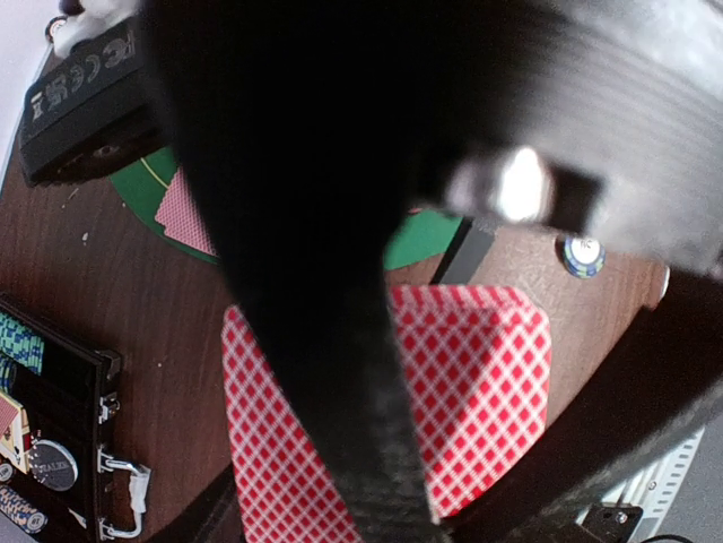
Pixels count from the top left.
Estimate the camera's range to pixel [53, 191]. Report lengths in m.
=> The camera is 0.286 m from pixel [53, 191].
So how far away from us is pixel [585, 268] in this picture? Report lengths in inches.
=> 10.7 in, roughly.
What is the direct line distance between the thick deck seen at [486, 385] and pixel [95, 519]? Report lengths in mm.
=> My estimate is 419 mm.
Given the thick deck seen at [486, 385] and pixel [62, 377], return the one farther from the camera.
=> Pixel [62, 377] is further.
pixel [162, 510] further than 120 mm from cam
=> Yes
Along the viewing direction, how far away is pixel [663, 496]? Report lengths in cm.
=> 27.9 cm, roughly.
